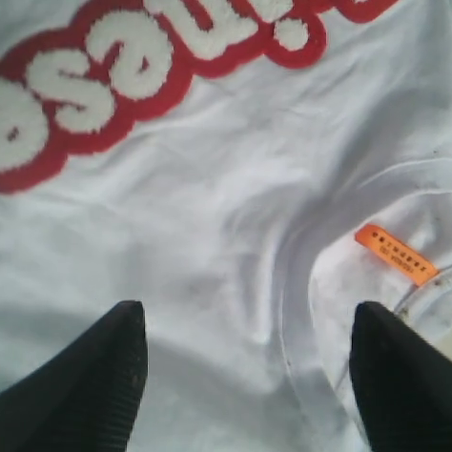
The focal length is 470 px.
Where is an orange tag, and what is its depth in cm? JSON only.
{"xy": [392, 251], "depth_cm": 24.5}
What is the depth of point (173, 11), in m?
0.245
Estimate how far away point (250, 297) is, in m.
0.233
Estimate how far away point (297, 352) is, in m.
0.230
